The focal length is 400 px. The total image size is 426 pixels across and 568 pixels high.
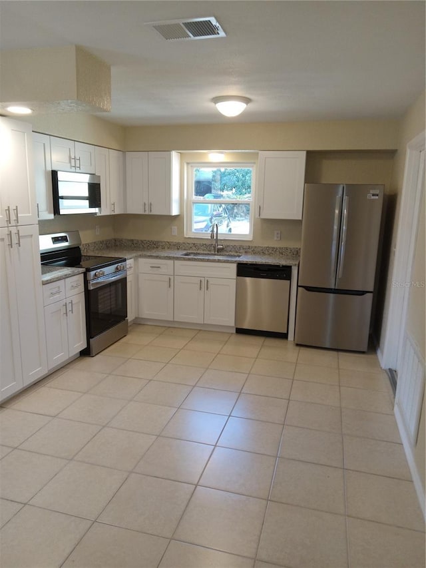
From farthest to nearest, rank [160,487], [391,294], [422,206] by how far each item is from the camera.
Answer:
[391,294] > [422,206] > [160,487]

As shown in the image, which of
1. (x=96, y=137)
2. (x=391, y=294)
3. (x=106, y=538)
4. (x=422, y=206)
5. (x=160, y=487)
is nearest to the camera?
(x=106, y=538)

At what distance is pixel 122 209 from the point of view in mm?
5055

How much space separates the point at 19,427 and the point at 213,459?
1.35 meters

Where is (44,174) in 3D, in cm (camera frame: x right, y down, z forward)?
(-149, -97, 355)

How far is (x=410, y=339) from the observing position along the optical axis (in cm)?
266

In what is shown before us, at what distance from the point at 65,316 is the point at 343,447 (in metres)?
2.49

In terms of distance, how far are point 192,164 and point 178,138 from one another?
1.53 feet

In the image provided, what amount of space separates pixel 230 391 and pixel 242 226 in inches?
97.8

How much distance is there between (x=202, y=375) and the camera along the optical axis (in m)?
3.63

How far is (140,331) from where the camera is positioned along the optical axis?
4.80 meters

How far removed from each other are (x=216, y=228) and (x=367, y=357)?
233 centimetres

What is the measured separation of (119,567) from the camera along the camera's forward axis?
171 centimetres

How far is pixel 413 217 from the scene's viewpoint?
11.4ft

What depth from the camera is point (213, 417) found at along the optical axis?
2.91 m

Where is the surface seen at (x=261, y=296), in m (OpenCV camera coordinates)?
(0.55, 0.14, 4.55)

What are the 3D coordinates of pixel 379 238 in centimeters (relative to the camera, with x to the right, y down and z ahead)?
(165, -46, 398)

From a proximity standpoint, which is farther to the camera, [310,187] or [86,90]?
[310,187]

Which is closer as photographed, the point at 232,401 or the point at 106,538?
the point at 106,538

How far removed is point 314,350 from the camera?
4316mm

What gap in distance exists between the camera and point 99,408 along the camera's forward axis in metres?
3.00

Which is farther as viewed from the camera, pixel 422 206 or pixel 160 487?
pixel 422 206

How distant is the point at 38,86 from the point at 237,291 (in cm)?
287
